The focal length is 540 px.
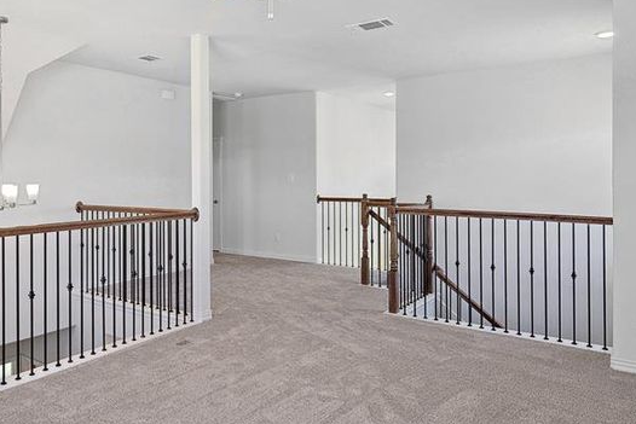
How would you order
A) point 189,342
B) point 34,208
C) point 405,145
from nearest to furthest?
point 189,342 → point 34,208 → point 405,145

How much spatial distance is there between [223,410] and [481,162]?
5140 mm

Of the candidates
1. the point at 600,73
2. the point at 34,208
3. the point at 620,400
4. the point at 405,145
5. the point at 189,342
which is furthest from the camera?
the point at 405,145

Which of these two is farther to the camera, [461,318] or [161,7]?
[461,318]

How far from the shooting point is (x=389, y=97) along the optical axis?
30.6 ft

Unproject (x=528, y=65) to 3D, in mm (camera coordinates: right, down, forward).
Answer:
(2426, -1740, 6729)

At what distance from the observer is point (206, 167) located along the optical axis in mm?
4877

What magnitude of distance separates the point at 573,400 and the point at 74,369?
10.1 ft

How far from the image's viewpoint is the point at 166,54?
549 cm

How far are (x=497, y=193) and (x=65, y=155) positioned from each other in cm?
522

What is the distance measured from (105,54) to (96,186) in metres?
1.63

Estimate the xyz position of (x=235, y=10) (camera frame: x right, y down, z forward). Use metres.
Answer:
(-0.66, -1.59, 4.10)

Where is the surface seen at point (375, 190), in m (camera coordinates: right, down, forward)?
(1.03, -0.43, 10.52)

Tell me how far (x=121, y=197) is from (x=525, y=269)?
16.4 feet

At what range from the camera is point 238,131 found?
9020 mm

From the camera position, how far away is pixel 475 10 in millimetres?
4448

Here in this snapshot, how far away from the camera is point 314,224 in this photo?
833 cm

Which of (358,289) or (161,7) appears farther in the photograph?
(358,289)

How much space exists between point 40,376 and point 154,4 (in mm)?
2745

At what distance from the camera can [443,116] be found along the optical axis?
24.1 ft

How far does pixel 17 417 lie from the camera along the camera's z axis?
273cm

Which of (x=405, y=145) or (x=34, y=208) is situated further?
(x=405, y=145)

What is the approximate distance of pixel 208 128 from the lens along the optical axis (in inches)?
193
